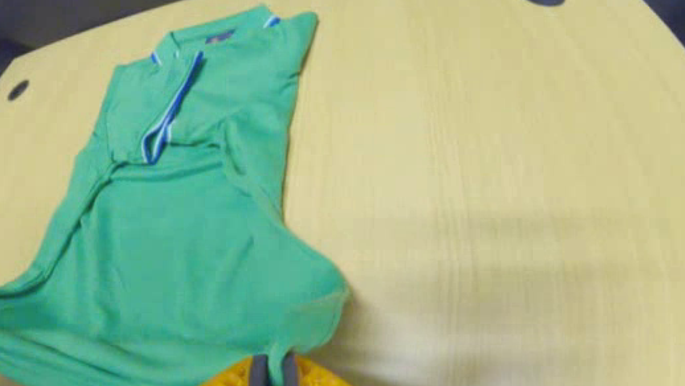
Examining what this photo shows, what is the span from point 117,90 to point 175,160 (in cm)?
18.9

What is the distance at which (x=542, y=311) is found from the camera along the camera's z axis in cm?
24.6

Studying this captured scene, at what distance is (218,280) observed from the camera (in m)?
0.298

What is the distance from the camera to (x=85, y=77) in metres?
0.529

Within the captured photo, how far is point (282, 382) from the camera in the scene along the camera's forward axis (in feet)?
0.399

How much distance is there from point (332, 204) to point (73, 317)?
244 millimetres

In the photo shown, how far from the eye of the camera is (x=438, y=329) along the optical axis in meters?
0.256

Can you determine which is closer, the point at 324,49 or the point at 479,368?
the point at 479,368

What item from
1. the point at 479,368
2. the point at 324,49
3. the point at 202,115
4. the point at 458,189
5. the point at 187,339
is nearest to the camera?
the point at 479,368

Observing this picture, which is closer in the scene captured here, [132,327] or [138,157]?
[132,327]

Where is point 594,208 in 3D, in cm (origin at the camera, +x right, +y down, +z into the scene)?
(18.9, 1.5, 27.6)

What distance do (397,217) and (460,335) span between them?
0.106 metres

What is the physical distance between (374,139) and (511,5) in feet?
0.869

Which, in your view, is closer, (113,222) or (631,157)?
(631,157)

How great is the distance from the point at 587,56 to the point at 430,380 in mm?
359

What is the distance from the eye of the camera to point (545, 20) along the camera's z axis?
394mm

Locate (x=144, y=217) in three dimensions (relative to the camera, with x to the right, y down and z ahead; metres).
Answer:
(-0.172, 0.026, 0.343)

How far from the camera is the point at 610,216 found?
26.9 centimetres

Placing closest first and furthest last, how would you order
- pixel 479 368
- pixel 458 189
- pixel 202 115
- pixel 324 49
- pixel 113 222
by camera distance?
pixel 479 368 < pixel 458 189 < pixel 113 222 < pixel 202 115 < pixel 324 49

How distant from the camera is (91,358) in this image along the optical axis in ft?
0.781

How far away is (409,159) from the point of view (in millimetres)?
333

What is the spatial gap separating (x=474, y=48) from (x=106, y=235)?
1.334 feet

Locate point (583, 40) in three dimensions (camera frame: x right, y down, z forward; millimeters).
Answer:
(261, -173, 367)
